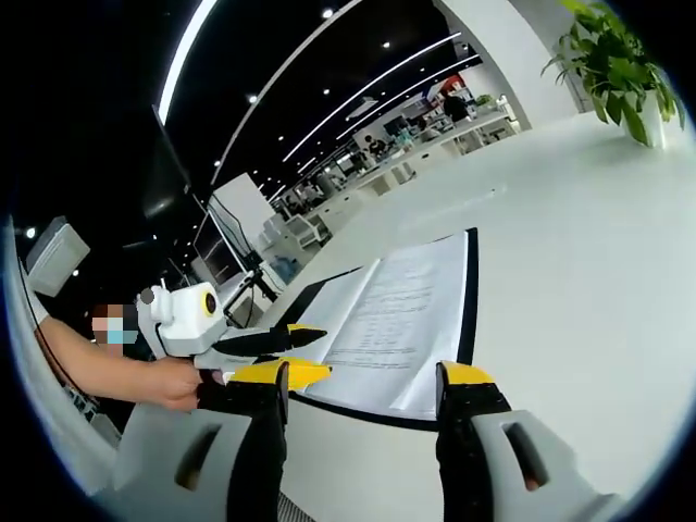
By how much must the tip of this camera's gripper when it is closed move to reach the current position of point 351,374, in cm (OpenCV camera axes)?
(-1.1, 6.0, 11.3)

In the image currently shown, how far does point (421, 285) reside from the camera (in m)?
0.31

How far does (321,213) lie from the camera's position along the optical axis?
318.8cm

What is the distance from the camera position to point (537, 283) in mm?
186

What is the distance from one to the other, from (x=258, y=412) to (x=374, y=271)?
377 mm

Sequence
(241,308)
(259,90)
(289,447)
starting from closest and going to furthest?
(289,447) < (241,308) < (259,90)

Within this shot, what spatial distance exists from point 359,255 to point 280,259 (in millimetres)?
3855

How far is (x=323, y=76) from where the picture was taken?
3.00m

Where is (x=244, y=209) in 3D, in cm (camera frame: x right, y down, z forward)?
(-236.0, -118.1, 425.9)

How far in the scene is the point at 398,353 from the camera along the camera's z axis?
226mm

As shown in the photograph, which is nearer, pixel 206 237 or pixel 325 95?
pixel 206 237

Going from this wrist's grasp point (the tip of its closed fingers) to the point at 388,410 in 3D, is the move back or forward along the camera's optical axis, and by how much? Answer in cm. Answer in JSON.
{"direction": "forward", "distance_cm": 4.9}

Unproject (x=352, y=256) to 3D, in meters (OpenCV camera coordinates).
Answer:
(-0.014, -0.028, 0.639)

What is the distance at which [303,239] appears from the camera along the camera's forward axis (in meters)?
3.54

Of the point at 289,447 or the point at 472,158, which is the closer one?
the point at 289,447

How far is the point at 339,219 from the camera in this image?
119.17 inches

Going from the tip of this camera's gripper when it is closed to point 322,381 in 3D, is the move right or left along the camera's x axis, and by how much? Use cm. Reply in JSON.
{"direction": "left", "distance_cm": 4.8}

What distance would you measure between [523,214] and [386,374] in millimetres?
312

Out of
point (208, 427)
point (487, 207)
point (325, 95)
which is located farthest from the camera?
point (325, 95)

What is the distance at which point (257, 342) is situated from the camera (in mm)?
230

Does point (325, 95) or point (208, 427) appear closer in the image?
point (208, 427)

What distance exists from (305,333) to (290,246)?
148.15 inches

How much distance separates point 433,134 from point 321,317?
441.1 centimetres

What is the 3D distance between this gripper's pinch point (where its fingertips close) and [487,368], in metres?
0.11

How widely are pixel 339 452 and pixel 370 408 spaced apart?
0.06m

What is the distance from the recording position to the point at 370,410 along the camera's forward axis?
0.19 m

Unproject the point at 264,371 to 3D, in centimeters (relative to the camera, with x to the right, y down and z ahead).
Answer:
(-4.3, 4.8, 9.2)
